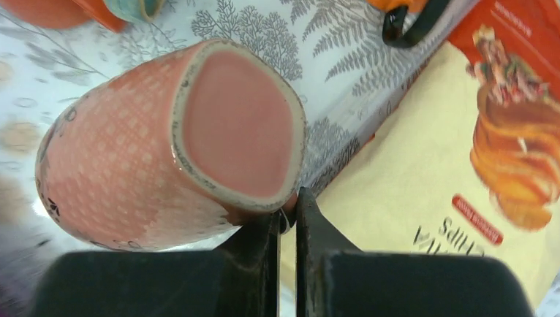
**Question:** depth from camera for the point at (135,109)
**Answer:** Roughly 3.3 inches.

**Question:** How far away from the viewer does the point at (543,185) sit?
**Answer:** About 8.4 inches.

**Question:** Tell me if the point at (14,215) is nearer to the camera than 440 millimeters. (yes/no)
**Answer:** Yes.

